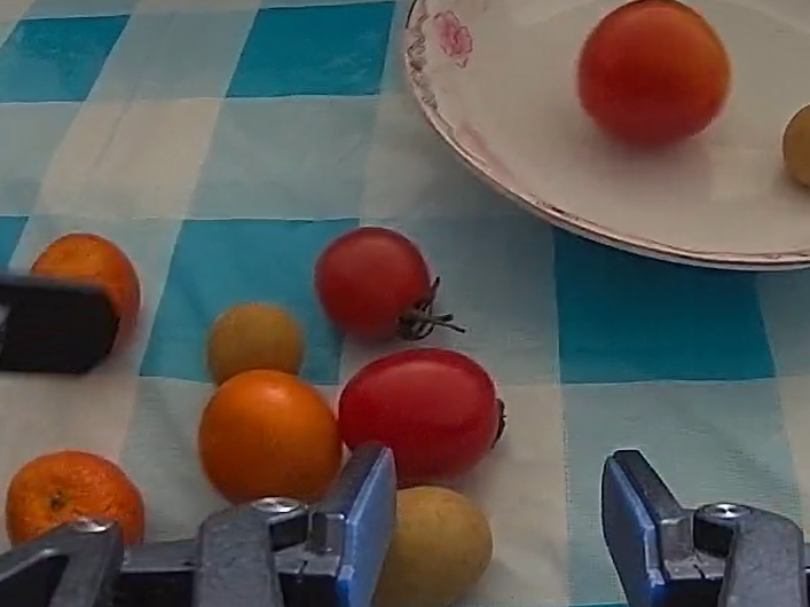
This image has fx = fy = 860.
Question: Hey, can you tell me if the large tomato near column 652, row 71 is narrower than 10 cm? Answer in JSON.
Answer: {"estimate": true}

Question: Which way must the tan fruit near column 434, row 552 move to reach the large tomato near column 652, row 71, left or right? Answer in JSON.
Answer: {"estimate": "right"}

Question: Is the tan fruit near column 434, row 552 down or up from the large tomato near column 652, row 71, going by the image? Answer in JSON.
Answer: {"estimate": "down"}

